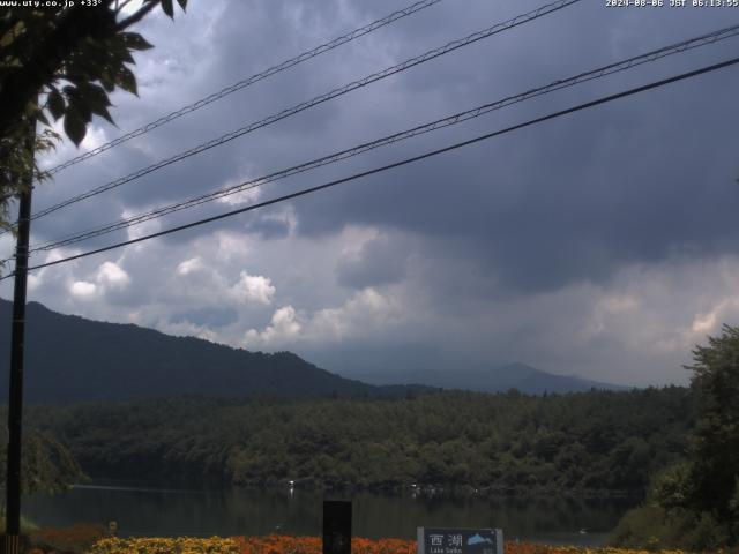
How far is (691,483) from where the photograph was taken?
26.3 metres

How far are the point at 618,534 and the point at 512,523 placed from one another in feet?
83.2

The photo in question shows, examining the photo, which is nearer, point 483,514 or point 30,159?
point 30,159

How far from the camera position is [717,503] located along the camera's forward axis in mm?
25531

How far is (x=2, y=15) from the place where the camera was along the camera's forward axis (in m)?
4.36

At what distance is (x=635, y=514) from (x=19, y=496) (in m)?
19.7

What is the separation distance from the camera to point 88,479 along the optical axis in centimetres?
2230

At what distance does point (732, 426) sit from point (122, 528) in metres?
26.7

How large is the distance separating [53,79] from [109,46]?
0.92 feet

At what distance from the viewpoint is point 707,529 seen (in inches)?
924

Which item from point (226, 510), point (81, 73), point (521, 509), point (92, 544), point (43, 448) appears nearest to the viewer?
point (81, 73)

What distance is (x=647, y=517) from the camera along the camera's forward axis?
1125 inches

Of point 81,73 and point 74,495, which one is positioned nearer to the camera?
point 81,73

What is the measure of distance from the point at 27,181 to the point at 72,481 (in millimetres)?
14713

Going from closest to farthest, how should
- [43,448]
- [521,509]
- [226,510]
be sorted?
[43,448] < [226,510] < [521,509]

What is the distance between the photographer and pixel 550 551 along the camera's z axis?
53.9 feet

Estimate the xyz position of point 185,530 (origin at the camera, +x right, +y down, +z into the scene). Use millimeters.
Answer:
(-7366, 10137, 38469)

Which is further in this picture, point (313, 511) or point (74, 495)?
point (74, 495)

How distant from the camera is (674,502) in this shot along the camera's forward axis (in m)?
26.6

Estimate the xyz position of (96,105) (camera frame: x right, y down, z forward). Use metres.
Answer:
(-1.18, -0.74, 4.15)

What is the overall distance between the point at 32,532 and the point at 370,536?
15611mm

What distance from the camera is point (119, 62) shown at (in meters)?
4.25

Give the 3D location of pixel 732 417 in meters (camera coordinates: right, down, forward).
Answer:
(10.08, 3.89, 26.69)
